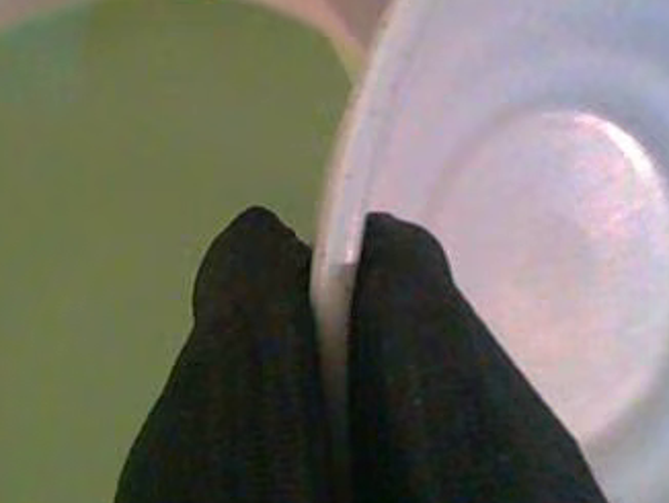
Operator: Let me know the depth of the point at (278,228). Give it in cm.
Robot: That's 9 cm.
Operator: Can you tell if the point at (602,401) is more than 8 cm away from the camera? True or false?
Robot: True.
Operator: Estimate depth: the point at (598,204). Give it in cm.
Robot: 15 cm or so.
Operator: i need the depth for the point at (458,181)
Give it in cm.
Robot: 13 cm from the camera.
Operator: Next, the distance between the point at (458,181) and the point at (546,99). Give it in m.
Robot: Roughly 0.02 m in a straight line.
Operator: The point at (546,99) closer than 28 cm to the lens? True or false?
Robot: True.
